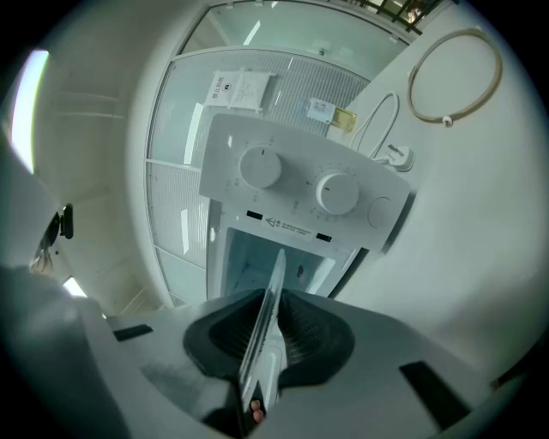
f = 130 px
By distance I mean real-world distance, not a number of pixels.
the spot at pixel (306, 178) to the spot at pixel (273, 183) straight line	0.03 meters
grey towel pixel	Not in view
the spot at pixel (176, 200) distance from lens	1.09 meters
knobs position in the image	(260, 169)
